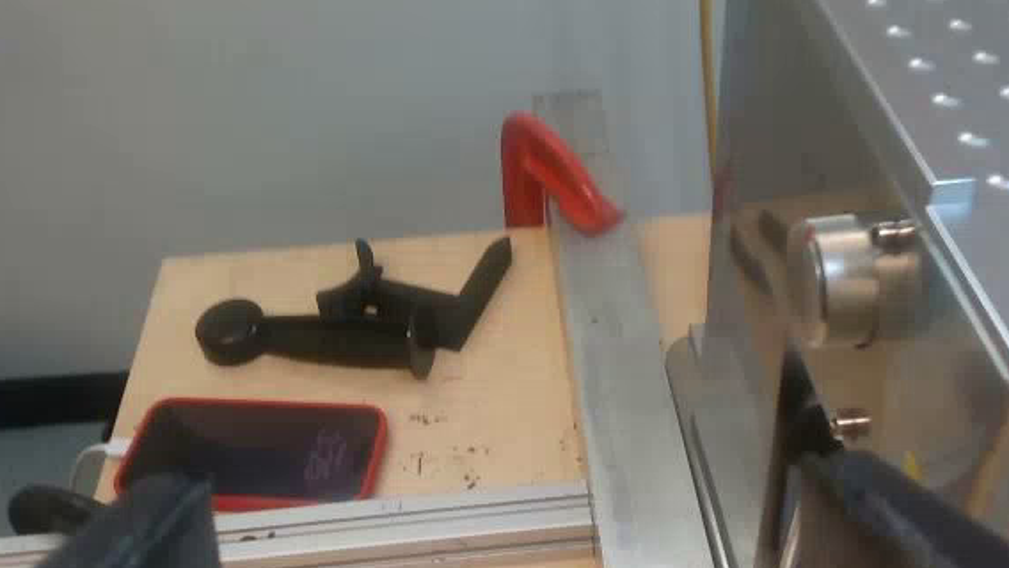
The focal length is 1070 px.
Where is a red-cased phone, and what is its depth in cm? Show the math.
Location: (256, 449)
Opposite edges: (129, 452), (381, 459)
Apparent size = sqrt((381 - 129)^2 + (459 - 452)^2) = 252 px
Actual size: about 14.8 cm
Depth = focal length * actual size / apparent size = 1070 * 14.8 / 252 = 62.8 cm
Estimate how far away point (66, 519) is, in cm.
56.1
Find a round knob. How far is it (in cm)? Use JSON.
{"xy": [841, 283], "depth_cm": 27.6}
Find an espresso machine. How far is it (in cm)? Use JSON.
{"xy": [887, 89], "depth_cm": 28.0}
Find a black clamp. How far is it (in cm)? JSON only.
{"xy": [352, 325], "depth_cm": 67.4}
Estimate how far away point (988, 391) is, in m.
0.230
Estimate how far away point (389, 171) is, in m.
1.132
